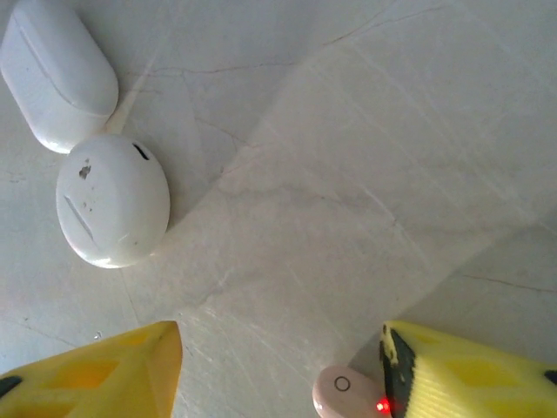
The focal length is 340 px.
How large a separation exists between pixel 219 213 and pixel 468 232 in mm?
75

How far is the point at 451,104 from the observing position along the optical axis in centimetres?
8.3

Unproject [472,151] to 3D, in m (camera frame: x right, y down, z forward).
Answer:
(0.047, -0.014, 0.081)

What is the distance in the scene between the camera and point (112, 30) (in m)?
0.136

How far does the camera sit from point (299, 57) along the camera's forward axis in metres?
0.100

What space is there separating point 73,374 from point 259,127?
0.080 meters

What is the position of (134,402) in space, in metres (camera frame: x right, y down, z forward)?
(-0.027, 0.037, 0.066)

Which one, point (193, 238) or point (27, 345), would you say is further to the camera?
point (27, 345)

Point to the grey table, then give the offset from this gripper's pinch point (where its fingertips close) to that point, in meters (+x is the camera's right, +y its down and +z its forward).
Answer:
(348, 174), offset (0.019, -0.045, 0.003)

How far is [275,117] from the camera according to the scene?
0.345 feet

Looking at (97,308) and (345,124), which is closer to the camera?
(345,124)

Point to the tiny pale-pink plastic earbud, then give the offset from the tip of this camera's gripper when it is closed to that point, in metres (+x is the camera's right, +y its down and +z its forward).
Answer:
[341,390], offset (0.017, 0.013, -0.002)

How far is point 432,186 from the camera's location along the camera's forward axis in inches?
3.39

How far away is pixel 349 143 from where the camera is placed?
9.5cm

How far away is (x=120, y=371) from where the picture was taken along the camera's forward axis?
0.214 ft

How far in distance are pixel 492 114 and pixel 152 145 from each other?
0.110 metres

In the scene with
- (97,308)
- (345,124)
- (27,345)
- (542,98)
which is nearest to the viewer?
(542,98)

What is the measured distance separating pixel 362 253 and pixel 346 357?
32 mm

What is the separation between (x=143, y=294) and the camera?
0.141 m
